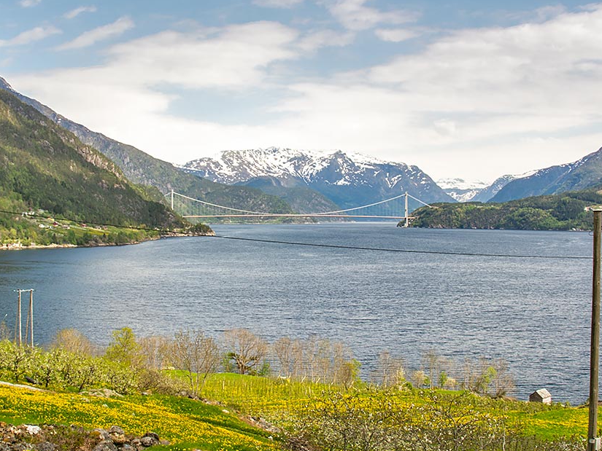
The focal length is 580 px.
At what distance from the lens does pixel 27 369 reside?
40.4 metres

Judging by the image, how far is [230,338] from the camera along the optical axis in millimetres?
79457

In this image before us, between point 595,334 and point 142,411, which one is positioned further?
point 142,411

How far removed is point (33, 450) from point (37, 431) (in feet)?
8.75

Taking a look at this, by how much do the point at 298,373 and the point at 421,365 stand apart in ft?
48.5

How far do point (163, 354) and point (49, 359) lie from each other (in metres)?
26.3

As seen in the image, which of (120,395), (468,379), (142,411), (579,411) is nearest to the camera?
(142,411)

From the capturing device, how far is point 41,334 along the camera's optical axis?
78.9 metres

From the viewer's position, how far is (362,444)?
1737 centimetres

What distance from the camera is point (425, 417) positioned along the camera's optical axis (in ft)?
70.7

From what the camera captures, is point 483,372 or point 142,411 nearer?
point 142,411

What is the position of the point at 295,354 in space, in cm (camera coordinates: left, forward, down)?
(63, 7080, 1578)

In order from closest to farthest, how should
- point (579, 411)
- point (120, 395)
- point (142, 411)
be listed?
1. point (142, 411)
2. point (120, 395)
3. point (579, 411)

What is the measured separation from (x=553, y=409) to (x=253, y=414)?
90.3ft

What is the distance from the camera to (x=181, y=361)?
64233 mm

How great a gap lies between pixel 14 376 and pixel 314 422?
95.4ft

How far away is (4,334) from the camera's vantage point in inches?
2856

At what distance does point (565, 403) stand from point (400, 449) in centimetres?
4394

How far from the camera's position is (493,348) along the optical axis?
248 feet

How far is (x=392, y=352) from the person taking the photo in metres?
74.6

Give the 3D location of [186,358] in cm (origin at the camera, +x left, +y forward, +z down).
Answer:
(1213, 6135, 1408)

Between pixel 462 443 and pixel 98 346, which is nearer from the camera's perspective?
pixel 462 443

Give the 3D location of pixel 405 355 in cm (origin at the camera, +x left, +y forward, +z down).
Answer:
(-1307, 7294, 1640)
